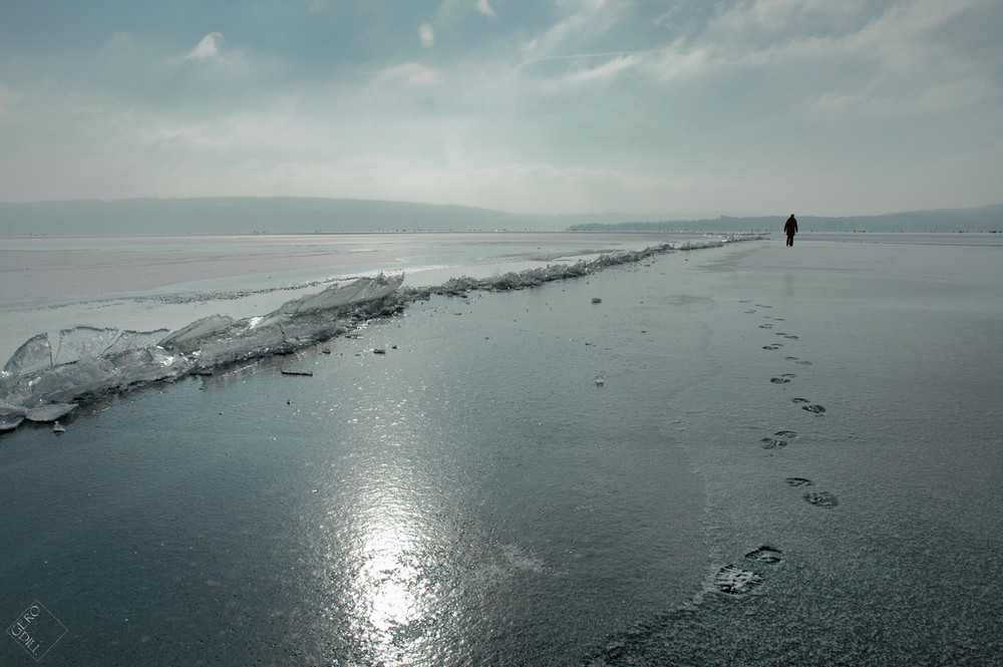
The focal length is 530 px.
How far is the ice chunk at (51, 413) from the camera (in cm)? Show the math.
Endpoints: (25, 415), (77, 405)
Real span ≈ 34.7 cm
Span in the image = √((77 − 25)² + (415 − 405)²) = 53 px
Depth = focal length × real span ÷ span in the image = 530 × 34.7 ÷ 53 = 347.0 cm
